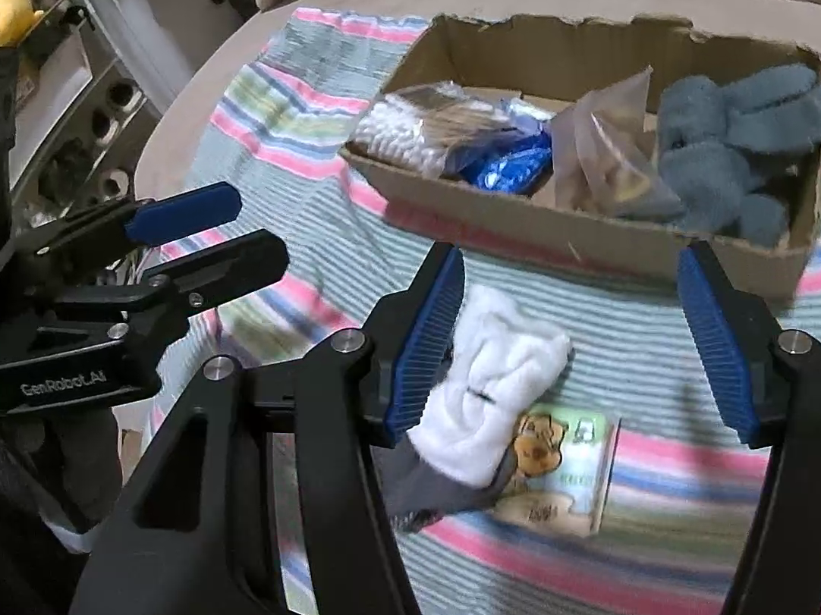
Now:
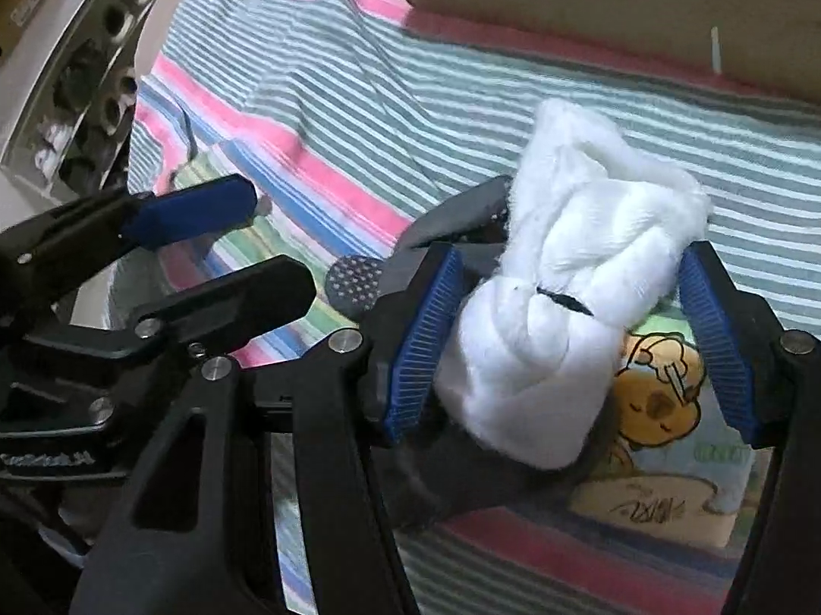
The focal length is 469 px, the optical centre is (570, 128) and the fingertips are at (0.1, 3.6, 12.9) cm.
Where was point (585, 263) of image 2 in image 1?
[493, 377]
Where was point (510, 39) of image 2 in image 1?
[453, 233]
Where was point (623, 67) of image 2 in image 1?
[523, 256]
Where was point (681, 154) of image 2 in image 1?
[554, 312]
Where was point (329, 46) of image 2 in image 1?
[332, 228]
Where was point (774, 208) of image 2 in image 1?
[610, 344]
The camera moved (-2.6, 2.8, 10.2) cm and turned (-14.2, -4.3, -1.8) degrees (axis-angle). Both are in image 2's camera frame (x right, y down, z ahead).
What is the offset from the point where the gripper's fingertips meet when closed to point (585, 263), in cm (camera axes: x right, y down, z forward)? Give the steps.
In image 1: (493, 377)
Lens distortion: too large to triangulate
Depth by eye: about 10.4 cm
Right of the camera = (x - centre x) * depth / focal length = (585 - 570) * 10.4 / 469 = 0.3 cm
Down from the camera = (y - centre y) * depth / focal length = (263 - 128) * 10.4 / 469 = 3.0 cm
Offset = (right, down, depth) - fingertips = (0.3, 3.0, 10.4) - (0.1, 3.6, 12.9) = (0.2, -0.6, -2.5) cm
Would the fingertips close on that exact spot? maybe
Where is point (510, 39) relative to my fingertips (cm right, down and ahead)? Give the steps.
In image 1: (453, 233)
Lens distortion: too large to triangulate
Depth by eye: about 18.1 cm
Right of the camera = (x - centre x) * depth / focal length = (510 - 570) * 18.1 / 469 = -2.3 cm
Down from the camera = (y - centre y) * depth / focal length = (39 - 128) * 18.1 / 469 = -3.4 cm
Offset = (right, down, depth) - fingertips = (-2.3, -3.4, 18.1) - (0.1, 3.6, 12.9) = (-2.4, -7.0, 5.2) cm
Would the fingertips close on that exact spot? no
